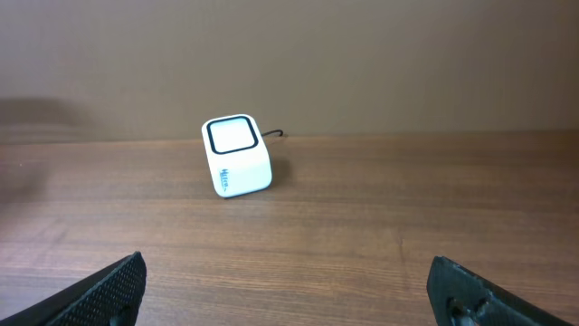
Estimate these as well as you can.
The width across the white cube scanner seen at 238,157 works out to 9cm.
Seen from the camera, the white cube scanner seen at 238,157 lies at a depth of 43cm.
